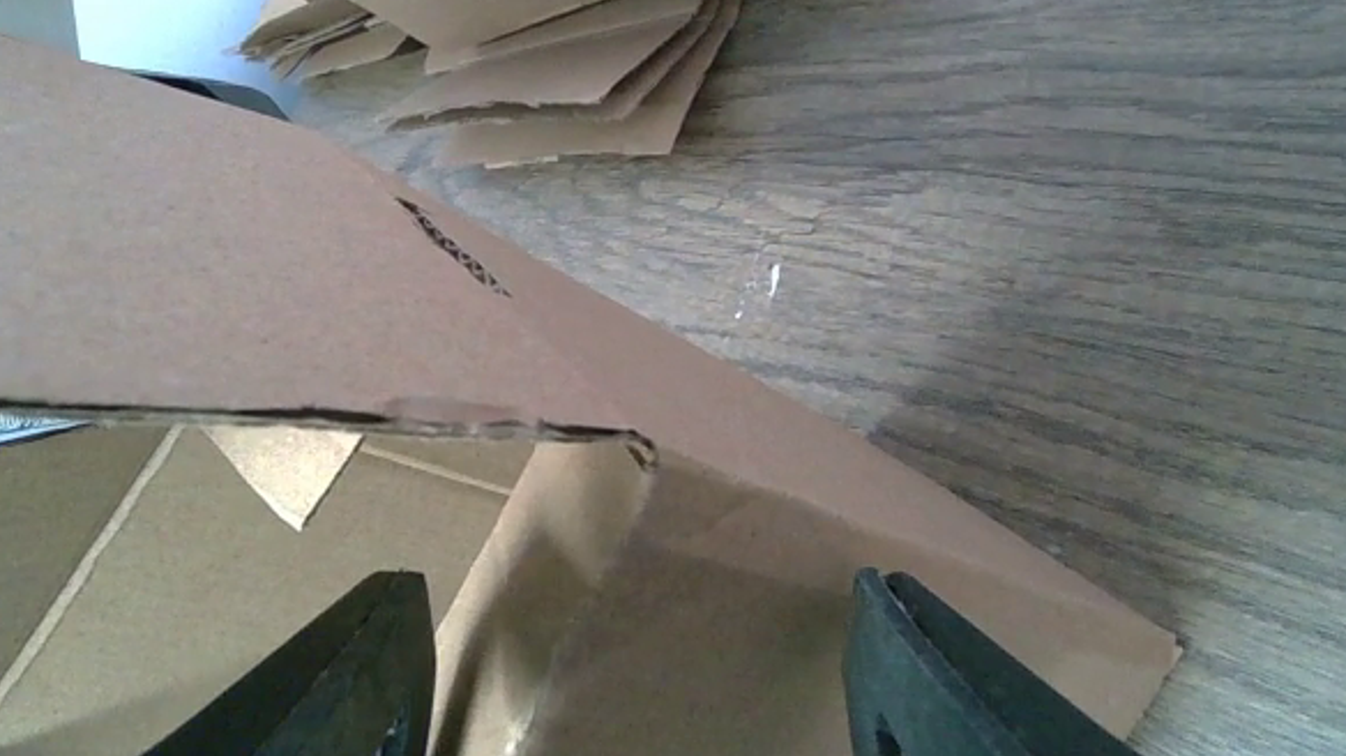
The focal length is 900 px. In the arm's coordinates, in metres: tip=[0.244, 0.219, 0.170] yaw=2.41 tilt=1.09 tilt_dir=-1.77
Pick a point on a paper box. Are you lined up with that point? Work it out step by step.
Paper box: pixel (130, 254)
Where the gripper would land, going straight down: (639, 624)
Offset right in the picture: about -0.004 m
Offset up in the picture: about 0.025 m
Picture right, in the arm's axes = (cos(yaw), sin(yaw)) = (cos(2.41), sin(2.41)) = (-0.744, 0.668)
Picture up, in the arm's axes = (-sin(yaw), cos(yaw)) = (-0.668, -0.744)
Move = offset right * picture right + offset up * picture up = -0.004 * (-0.744, 0.668) + 0.025 * (-0.668, -0.744) = (-0.014, -0.021) m
New position = tip + move = (0.244, 0.219) + (-0.014, -0.021) = (0.230, 0.198) m
Distance to move = sqrt((-0.014)^2 + (-0.021)^2) = 0.025 m
Lined up (within 0.02 m)? 0.025 >= 0.02, so no
